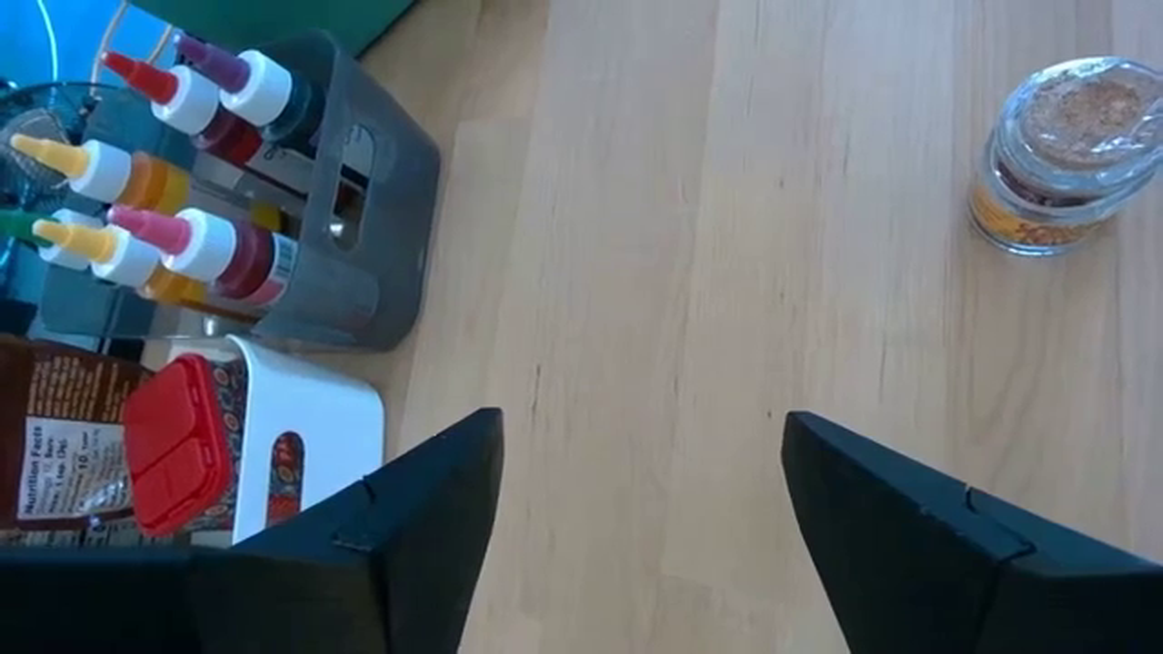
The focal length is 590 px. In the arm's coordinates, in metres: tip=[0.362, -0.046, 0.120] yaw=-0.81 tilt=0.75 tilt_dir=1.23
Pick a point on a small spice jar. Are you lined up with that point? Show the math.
Small spice jar: pixel (1076, 148)
Going straight down, the gripper lands at: (746, 476)
Gap right in the picture ≈ 0.101 m
Gap up in the picture ≈ 0.078 m
Picture right, in the arm's axes = (cos(yaw), sin(yaw)) = (cos(-0.81), sin(-0.81)) = (0.689, -0.724)
Picture up, in the arm's axes = (-sin(yaw), cos(yaw)) = (0.724, 0.689)
Move = gap right × picture right + gap up × picture up = 0.101 × (0.689, -0.724) + 0.078 × (0.724, 0.689) = (0.126, -0.019) m
Goal = tip + move = (0.362, -0.046) + (0.126, -0.019) = (0.488, -0.065) m
Length of the move = √(0.126² + (-0.019)²) = 0.127 m
Lined up (within 0.02 m)? 0.127 ≥ 0.02, so no
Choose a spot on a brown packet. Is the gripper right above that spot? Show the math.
Brown packet: pixel (66, 384)
Going straight down, the gripper lands at: (746, 476)
Gap right in the picture ≈ -0.267 m
Gap up in the picture ≈ 0.040 m
Picture right, in the arm's axes = (cos(yaw), sin(yaw)) = (cos(-0.81), sin(-0.81)) = (0.689, -0.724)
Picture up, in the arm's axes = (-sin(yaw), cos(yaw)) = (0.724, 0.689)
Move = gap right × picture right + gap up × picture up = -0.267 × (0.689, -0.724) + 0.040 × (0.724, 0.689) = (-0.155, 0.221) m
Goal = tip + move = (0.362, -0.046) + (-0.155, 0.221) = (0.207, 0.175) m
Length of the move = √((-0.155)² + 0.221²) = 0.270 m
Lined up (within 0.02 m)? 0.270 ≥ 0.02, so no
